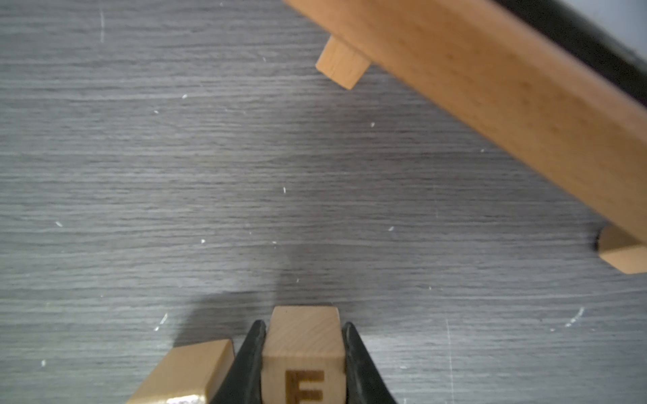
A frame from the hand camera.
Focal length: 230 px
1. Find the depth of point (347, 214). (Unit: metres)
~0.104 m
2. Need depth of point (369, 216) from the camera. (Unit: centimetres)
~10.5 cm
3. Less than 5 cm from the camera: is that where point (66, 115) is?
No
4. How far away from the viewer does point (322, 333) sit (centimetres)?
~8.5 cm
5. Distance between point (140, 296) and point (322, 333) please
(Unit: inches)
~3.4 in
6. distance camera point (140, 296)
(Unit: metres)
~0.105 m
